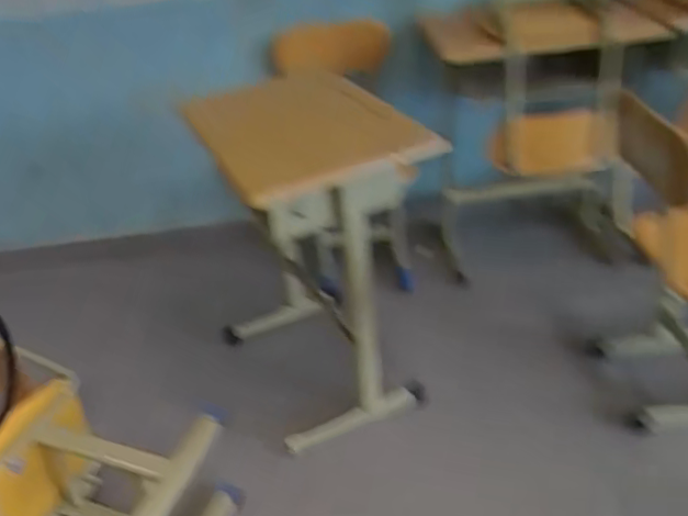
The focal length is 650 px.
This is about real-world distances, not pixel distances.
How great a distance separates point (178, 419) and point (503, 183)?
122.6cm

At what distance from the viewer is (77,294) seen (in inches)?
76.65

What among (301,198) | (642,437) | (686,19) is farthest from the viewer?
(686,19)

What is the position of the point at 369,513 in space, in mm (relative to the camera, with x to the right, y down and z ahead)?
(71, 721, 1828)

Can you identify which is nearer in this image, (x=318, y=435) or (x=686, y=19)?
(x=318, y=435)

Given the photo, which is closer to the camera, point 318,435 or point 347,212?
point 347,212

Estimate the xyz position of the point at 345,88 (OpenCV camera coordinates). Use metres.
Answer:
(0.002, -0.368, 1.401)

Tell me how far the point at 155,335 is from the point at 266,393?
394mm

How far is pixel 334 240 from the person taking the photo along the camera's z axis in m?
2.010

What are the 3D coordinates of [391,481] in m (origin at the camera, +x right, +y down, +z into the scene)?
(0.134, 0.636, 1.843)

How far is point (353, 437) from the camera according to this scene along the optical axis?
1907mm

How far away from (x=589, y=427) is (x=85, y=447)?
4.003 ft

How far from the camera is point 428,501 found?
1.774 m

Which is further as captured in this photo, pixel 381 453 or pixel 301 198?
pixel 381 453

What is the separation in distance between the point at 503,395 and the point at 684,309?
51.9 centimetres

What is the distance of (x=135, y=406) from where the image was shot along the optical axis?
69.27 inches

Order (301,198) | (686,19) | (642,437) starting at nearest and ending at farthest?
(301,198) → (642,437) → (686,19)

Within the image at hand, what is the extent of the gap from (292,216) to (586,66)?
3.780 ft

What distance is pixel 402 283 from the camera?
2.071 meters

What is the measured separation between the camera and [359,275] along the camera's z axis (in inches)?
60.37

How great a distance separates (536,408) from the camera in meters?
1.785

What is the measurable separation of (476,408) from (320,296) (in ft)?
1.758

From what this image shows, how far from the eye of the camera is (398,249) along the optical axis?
2.202 meters
